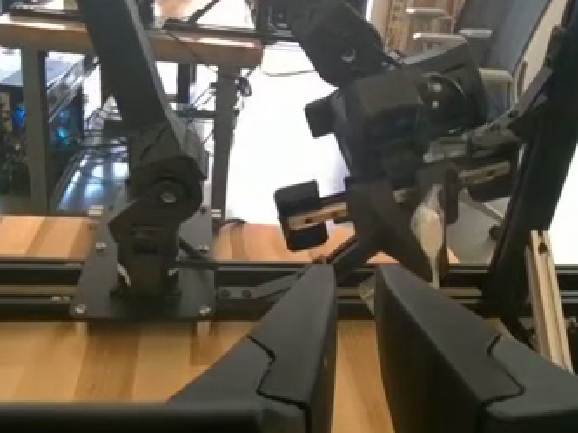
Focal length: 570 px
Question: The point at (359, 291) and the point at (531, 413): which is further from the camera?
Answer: point at (359, 291)

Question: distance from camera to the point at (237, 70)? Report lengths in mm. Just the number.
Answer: 1698

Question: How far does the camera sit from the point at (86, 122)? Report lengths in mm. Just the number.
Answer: 2592

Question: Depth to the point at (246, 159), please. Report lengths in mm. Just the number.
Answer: 2886

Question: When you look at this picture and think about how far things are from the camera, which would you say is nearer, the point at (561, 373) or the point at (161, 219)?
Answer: point at (561, 373)

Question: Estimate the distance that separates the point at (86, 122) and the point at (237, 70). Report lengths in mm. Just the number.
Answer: 1181

